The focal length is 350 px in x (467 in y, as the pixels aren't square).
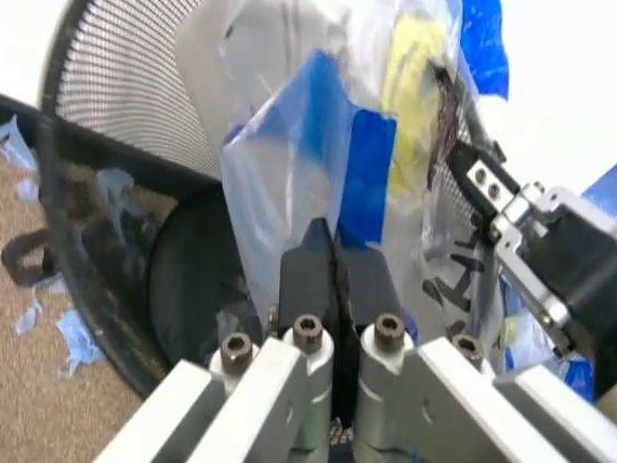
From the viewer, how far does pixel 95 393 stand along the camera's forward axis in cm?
37.9

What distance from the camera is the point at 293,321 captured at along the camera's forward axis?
9.4cm

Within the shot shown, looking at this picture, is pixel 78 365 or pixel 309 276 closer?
pixel 309 276

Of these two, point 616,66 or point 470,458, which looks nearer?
point 470,458

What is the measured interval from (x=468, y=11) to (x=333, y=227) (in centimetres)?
18.8

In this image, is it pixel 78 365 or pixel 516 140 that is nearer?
pixel 78 365

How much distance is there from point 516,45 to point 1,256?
66.1 centimetres

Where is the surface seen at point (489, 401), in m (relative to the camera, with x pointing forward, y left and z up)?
(0.065, -0.033, -0.023)

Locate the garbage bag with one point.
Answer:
(298, 161)

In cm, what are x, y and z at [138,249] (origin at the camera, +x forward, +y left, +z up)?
(47.0, 23.1, -1.8)

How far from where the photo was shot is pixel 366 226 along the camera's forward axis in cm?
13.7

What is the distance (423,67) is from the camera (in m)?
0.210

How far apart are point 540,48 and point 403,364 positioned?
0.526 meters

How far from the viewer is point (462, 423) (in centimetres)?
6.6

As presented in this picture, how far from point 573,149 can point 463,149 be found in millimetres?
517

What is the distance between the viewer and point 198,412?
70 mm

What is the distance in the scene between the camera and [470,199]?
0.209m

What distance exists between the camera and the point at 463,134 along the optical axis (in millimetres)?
223
